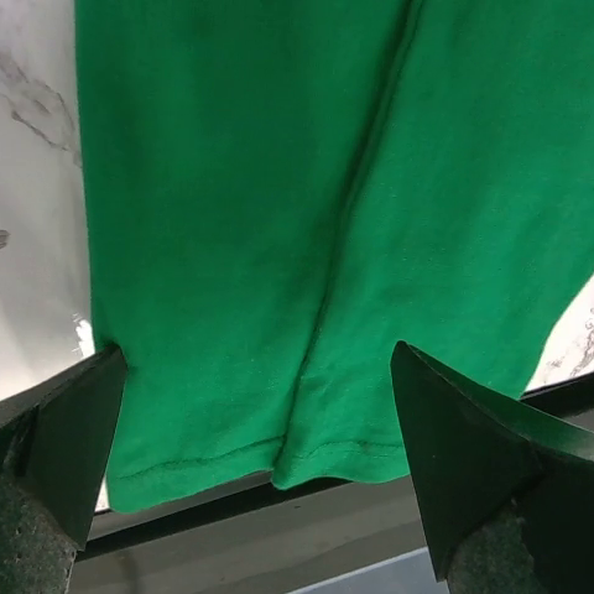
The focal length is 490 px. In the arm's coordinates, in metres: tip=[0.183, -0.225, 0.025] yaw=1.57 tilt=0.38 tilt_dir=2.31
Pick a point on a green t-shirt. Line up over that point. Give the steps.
Green t-shirt: at (329, 180)
Where the gripper would land: (242, 329)
Offset right in the image ≈ 0.027 m
Offset up in the image ≈ 0.049 m
Image right, in the arm's axes = (cos(yaw), sin(yaw)) = (cos(1.57), sin(1.57)) = (0.001, 1.000)
Image up, in the arm's axes = (-sin(yaw), cos(yaw)) = (-1.000, 0.001)
Move = offset right × image right + offset up × image up = 0.027 × (0.001, 1.000) + 0.049 × (-1.000, 0.001) = (-0.049, 0.027) m
Goal = tip + move = (0.183, -0.225) + (-0.049, 0.027) = (0.134, -0.198) m
Length of the move = √((-0.049)² + 0.027²) = 0.056 m
Lined up before the move (within 0.02 m)? 0.056 ≥ 0.02, so no
